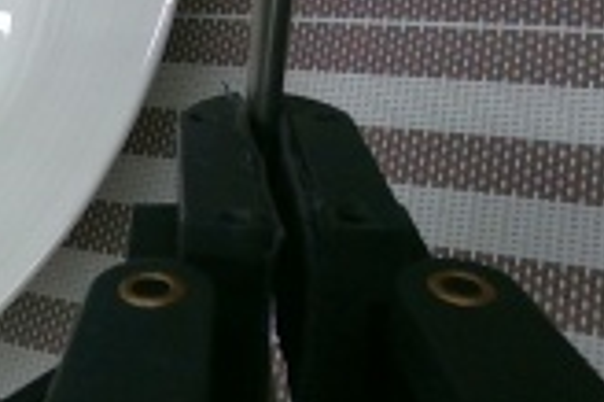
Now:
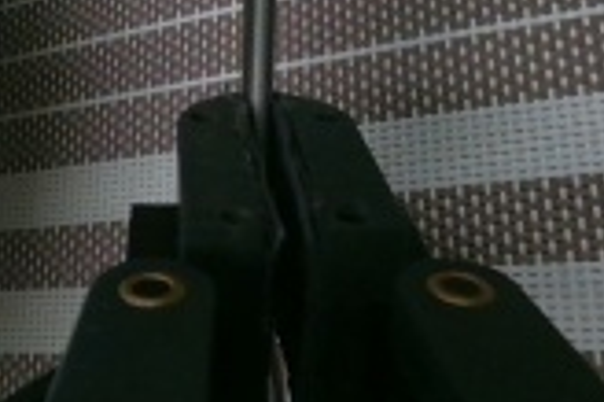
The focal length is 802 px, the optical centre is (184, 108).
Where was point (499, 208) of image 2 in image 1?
[532, 158]
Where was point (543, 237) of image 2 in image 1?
[561, 184]
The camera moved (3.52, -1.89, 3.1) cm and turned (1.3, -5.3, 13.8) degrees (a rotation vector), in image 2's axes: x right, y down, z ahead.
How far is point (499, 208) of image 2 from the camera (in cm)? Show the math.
Same point in image 1: (532, 158)
Lens distortion: small
Corrected for the turn = (532, 158) rotated by (-1.3, 5.3, -13.8) degrees = (628, 81)
Parallax in x = 628 - 499 = 129 px
Pixels from centre = 628 - 184 = 444 px
Depth = (focal length * move right - pixels from centre * move ahead) / parallax = (802 * 3.52 - 444 * 3.1) / 129 = (2823.04 - 1376.4) / 129 = 1446.64 / 129 = 11.2 cm
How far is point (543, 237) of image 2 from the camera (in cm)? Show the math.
Same point in image 1: (561, 184)
Lens distortion: small
Corrected for the turn = (561, 184) rotated by (-1.3, 5.3, -13.8) degrees = (666, 100)
Parallax in y = 100 - 237 = -137 px
Pixels from centre = 100 - 108 = -8 px
Depth = (focal length * move down - pixels from centre * move ahead) / parallax = (802 * (-1.89) - (-8) * 3.1) / (-137) = (-1515.78 - (-24.8)) / (-137) = -1490.98 / (-137) = 10.9 cm
